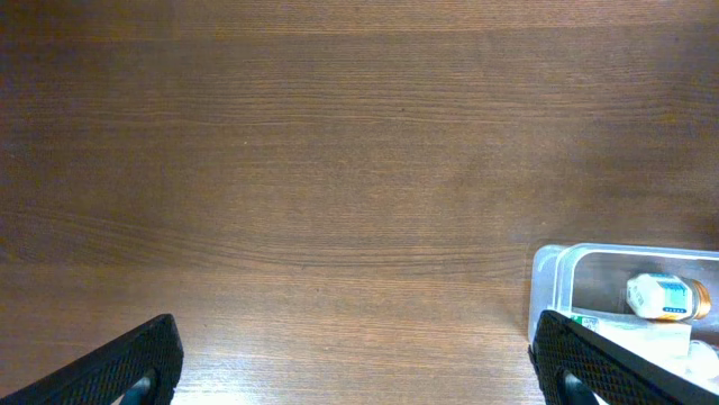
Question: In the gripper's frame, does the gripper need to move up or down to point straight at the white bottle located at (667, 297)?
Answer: down

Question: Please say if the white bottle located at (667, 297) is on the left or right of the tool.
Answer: right

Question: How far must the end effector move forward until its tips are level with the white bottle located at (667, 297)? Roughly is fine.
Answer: 20 centimetres

